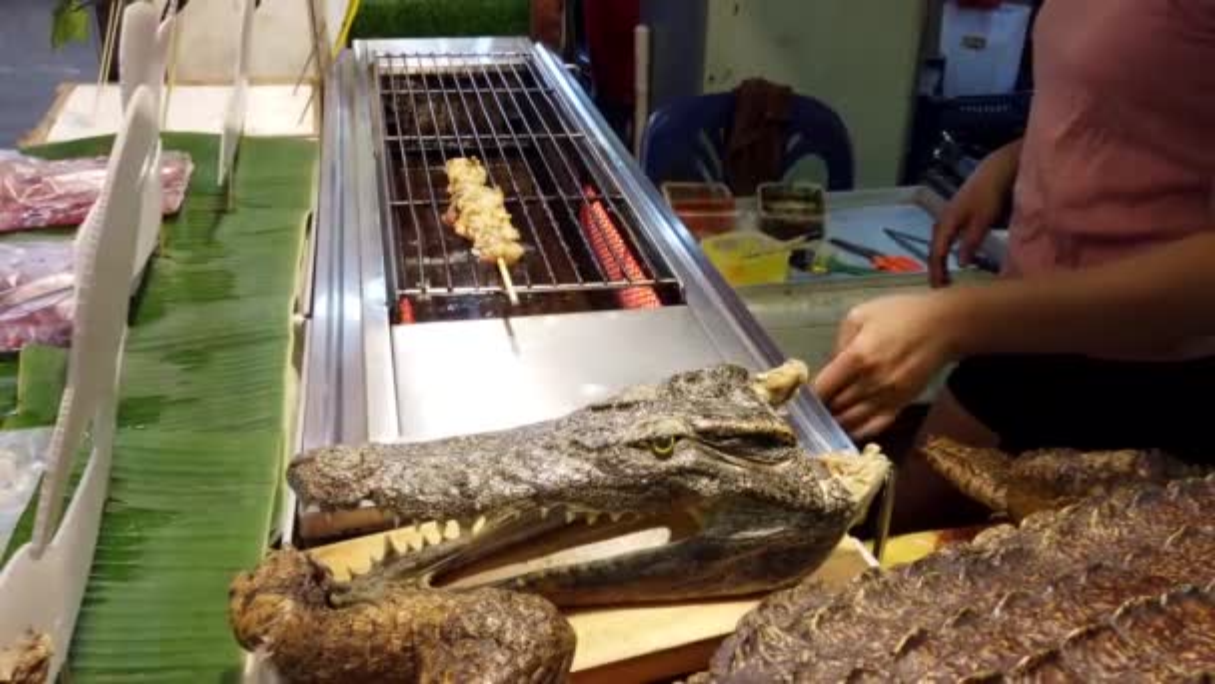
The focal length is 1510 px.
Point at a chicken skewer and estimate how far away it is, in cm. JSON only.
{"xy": [482, 219], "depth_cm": 148.4}
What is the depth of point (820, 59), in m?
2.207
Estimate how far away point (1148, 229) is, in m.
1.248
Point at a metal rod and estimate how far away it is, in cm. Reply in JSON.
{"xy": [546, 289], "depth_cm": 139.8}
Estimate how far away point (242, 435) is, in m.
1.242
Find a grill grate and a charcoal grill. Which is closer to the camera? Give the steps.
Grill grate: pixel (526, 181), depth ≈ 167.6 cm
Charcoal grill: pixel (454, 303), depth ≈ 137.7 cm
Comparison: 137.7 < 167.6
Closer to the camera: charcoal grill
